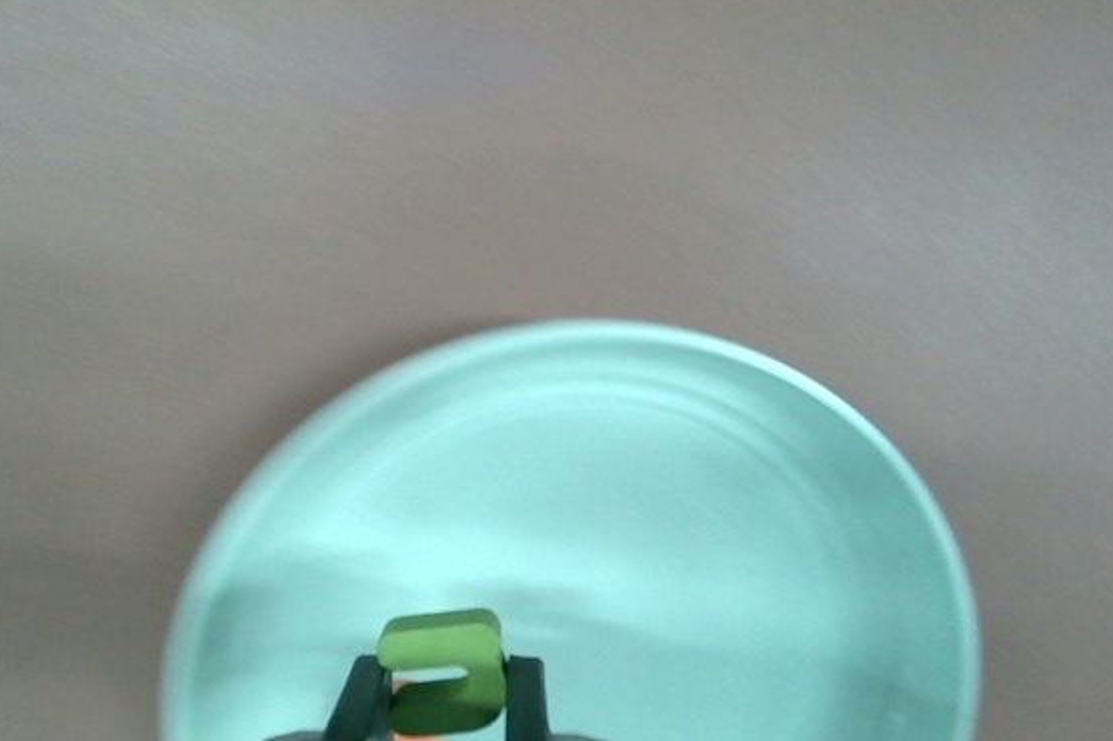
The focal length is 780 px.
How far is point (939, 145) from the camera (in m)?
0.191
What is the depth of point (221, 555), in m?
0.176
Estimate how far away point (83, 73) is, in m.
0.172
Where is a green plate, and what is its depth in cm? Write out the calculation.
Pixel: (727, 571)
Edges: (218, 520), (977, 637)
Size in pixels = √((977 − 218)² + (637 − 520)²) = 768 px
Actual size ≈ 18.5 cm
Distance = focal length × actual size / size in pixels = 780 × 18.5 / 768 = 18.8 cm
